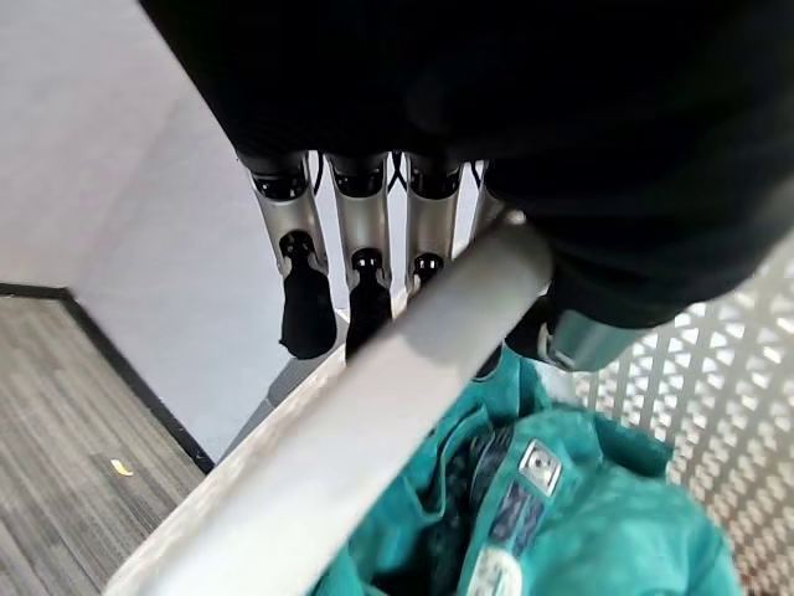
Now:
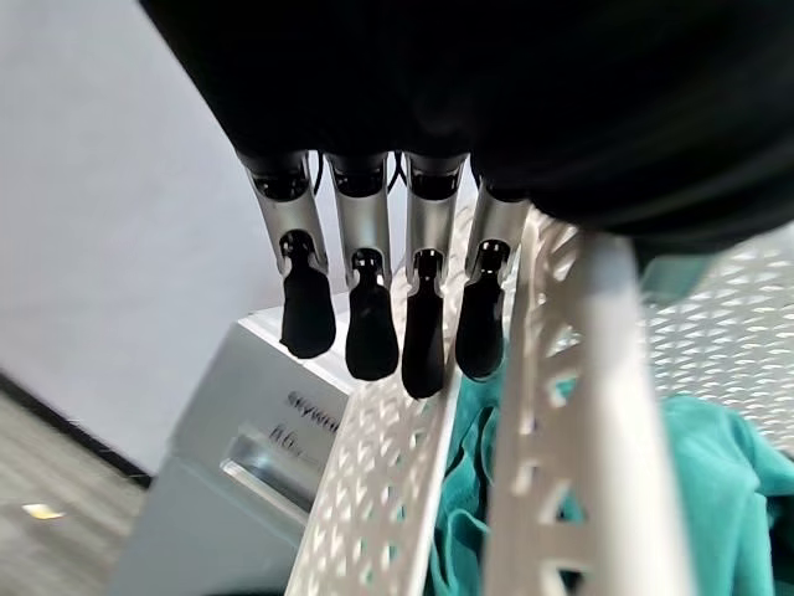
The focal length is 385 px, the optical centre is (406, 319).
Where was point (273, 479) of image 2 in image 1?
hidden
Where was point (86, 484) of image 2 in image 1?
[160, 454]
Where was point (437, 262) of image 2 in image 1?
on the gripper
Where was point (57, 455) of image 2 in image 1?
[143, 424]
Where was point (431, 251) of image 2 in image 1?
on the gripper
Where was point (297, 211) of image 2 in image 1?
on the gripper
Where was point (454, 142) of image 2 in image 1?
on the gripper
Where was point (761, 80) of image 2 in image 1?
on the gripper
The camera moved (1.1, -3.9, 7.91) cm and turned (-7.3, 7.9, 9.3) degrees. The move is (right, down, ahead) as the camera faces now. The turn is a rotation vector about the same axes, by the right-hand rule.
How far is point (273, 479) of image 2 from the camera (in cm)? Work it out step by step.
Match in image 1: hidden, so can't triangulate
Estimated depth ≈ 31.3 cm
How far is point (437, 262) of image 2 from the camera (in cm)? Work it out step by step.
Match in image 1: it moves with the camera, so can't triangulate
Estimated depth ≈ 12.3 cm
